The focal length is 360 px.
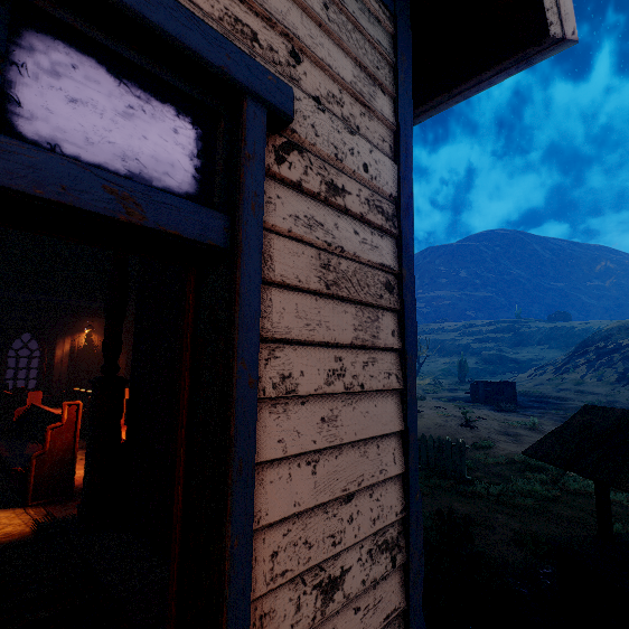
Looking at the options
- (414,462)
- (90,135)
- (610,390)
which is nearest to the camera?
(414,462)

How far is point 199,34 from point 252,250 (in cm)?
64

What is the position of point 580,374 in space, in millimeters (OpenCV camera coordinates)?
(25572, 5759, 33627)

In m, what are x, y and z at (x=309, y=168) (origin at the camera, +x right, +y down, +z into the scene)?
(-0.02, -0.63, 1.56)

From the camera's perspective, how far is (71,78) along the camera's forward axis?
325 cm

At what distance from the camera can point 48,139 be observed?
13.0ft

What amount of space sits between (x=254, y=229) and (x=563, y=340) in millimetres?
79369

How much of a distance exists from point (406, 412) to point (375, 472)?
372 millimetres

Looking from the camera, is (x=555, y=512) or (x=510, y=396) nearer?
(x=555, y=512)

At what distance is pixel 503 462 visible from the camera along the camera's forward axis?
10399 mm

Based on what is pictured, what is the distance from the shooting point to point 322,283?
1540 mm

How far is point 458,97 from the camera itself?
2799 millimetres

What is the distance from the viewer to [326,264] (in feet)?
5.19

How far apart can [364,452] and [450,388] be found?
4087 centimetres

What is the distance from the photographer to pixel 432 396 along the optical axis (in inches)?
1267

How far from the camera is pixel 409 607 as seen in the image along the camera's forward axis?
5.69ft

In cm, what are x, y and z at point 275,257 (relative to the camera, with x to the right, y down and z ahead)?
(-15, -22, 137)

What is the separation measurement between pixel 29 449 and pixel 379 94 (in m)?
6.98

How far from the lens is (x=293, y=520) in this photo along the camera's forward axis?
132 centimetres

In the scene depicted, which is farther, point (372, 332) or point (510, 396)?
point (510, 396)

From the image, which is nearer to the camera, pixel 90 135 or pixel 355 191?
pixel 355 191

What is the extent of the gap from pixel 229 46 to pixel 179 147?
3485 millimetres

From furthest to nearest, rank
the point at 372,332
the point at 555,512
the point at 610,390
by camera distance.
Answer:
the point at 610,390 > the point at 555,512 > the point at 372,332
